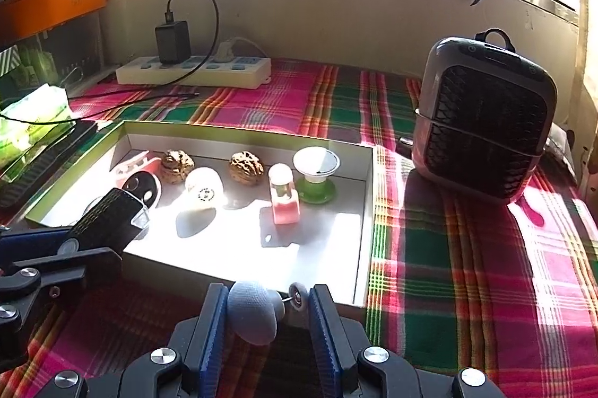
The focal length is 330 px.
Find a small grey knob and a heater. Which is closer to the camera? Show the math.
Small grey knob: at (252, 317), depth ≈ 10.5 cm
Heater: at (485, 121), depth ≈ 20.5 cm
Depths: 10.5 < 20.5
Closer to the camera: small grey knob
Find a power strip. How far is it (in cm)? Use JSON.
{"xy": [221, 73], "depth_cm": 42.8}
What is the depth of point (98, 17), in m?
0.516
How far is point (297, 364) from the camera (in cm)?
16.3
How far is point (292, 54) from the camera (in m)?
0.522
